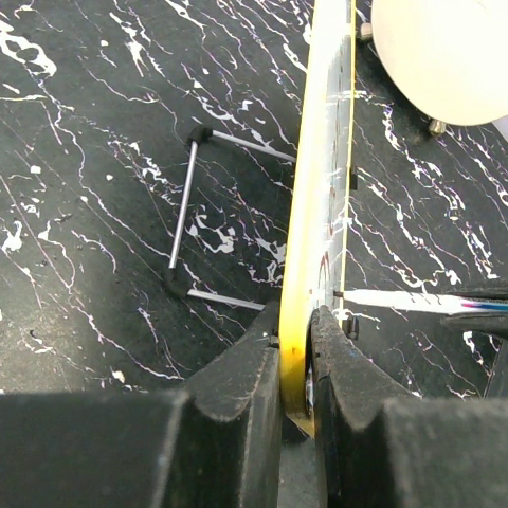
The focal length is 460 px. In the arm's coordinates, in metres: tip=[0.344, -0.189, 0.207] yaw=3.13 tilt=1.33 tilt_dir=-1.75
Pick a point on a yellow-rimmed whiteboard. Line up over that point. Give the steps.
Yellow-rimmed whiteboard: at (319, 212)
Where the gripper would land: (130, 382)
Gap right in the image ≈ -0.011 m (as if seen from straight overhead; perspective puts the point's pixel right of the landing spot)
Gap up in the image ≈ 0.021 m
Image right, in the arm's axes = (cos(yaw), sin(yaw)) = (cos(3.13), sin(3.13)) = (-1.000, 0.012)
Image up, in the arm's axes = (-sin(yaw), cos(yaw)) = (-0.012, -1.000)
Move = gap right × image right + gap up × image up = -0.011 × (-1.000, 0.012) + 0.021 × (-0.012, -1.000) = (0.011, -0.021) m
Target = tip + move = (0.344, -0.189) + (0.011, -0.021) = (0.355, -0.210) m
Distance to move = √(0.011² + (-0.021)²) = 0.024 m
Already lined up (within 0.02 m)? 0.024 ≥ 0.02, so no
